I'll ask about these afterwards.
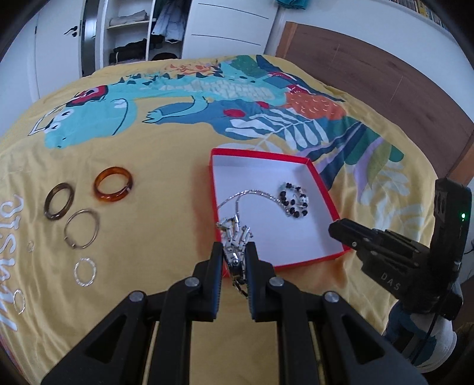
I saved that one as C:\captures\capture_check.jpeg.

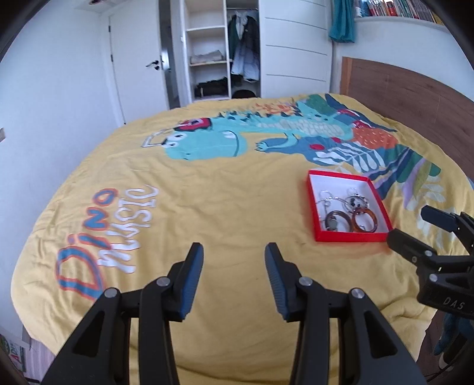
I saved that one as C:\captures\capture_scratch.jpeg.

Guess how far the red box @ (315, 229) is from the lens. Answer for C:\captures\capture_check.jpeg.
29.2 centimeters or so.
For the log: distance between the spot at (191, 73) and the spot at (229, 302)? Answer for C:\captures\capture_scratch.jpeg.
182.9 centimeters
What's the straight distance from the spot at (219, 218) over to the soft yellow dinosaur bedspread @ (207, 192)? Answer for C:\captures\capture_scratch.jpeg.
Roughly 9.7 centimeters in a straight line.
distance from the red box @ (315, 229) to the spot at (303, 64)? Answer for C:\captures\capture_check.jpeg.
My estimate is 126.1 centimeters.
